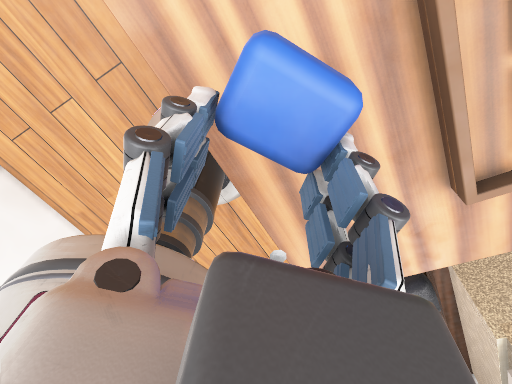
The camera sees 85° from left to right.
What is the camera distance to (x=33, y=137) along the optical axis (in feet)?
4.08

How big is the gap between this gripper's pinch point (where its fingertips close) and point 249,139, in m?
0.02

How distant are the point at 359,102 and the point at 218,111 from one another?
6.3cm

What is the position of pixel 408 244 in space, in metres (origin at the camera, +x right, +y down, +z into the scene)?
(0.212, 0.073, 0.386)

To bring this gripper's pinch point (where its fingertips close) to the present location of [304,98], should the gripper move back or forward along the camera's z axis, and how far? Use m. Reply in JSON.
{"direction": "back", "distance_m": 0.032}

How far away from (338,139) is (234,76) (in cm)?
5.5

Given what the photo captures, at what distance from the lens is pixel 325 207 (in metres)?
0.14

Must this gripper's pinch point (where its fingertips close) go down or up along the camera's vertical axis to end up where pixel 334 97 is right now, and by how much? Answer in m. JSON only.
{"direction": "up", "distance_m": 0.024}

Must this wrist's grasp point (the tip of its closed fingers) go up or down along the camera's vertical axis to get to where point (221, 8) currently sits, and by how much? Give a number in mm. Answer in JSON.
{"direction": "up", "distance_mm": 140}

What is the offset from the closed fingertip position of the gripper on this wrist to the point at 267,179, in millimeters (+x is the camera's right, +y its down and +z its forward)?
(11, 1, 187)

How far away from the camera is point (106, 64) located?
103.8 cm

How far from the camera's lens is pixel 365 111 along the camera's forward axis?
280mm

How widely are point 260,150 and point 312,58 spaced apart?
0.149 ft

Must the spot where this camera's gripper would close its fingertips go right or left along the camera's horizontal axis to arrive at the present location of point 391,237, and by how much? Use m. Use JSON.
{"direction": "right", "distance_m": 0.040}

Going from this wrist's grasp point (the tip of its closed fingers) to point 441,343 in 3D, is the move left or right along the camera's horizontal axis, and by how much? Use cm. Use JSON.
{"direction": "right", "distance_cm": 1.8}

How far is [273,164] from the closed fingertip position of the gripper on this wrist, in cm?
17.6

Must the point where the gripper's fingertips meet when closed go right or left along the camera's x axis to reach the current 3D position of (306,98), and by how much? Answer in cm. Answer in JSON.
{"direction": "right", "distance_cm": 1.8}

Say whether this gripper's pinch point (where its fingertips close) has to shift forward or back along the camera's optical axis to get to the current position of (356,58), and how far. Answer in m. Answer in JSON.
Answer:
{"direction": "forward", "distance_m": 0.103}

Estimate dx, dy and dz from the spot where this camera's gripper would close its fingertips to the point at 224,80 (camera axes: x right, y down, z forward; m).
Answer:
(-0.034, -0.093, 0.122)

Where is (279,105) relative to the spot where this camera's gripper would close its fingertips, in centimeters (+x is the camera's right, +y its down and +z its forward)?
(0.7, -2.1, -2.9)
